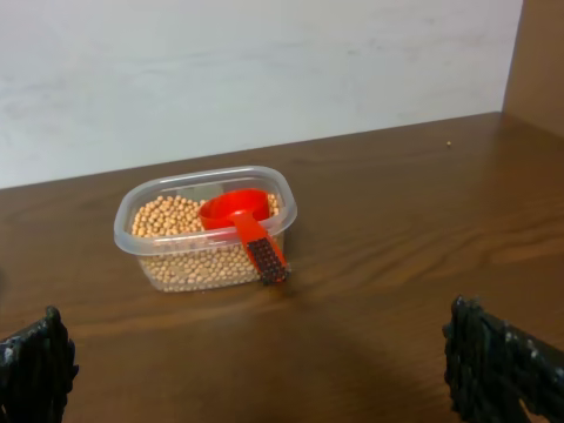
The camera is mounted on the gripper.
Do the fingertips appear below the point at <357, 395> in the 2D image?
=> no
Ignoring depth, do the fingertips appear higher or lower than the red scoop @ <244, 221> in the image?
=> lower
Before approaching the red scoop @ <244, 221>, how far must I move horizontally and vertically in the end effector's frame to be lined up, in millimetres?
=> left: 5, then down: 61
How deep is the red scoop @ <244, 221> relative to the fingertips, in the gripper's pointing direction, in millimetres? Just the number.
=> 196
